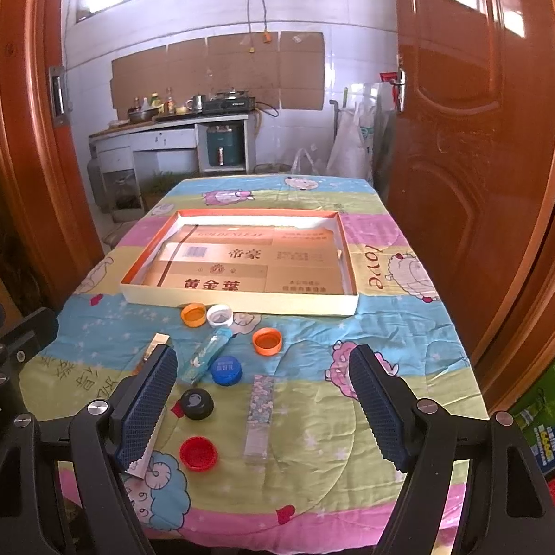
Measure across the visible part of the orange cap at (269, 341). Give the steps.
Physical span ≈ 3.3 cm
Edge pixels: (251, 341), (282, 341)
Span in the image = 282 − 251 = 31 px
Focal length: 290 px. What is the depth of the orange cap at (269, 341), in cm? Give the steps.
Depth = focal length × physical span ÷ span in the image = 290 × 3.3 ÷ 31 = 30.9 cm
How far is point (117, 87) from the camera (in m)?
1.877
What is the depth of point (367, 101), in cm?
185.0
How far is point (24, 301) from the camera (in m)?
0.289
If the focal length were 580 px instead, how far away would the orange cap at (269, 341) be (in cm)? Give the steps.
Depth = focal length × physical span ÷ span in the image = 580 × 3.3 ÷ 31 = 61.7 cm
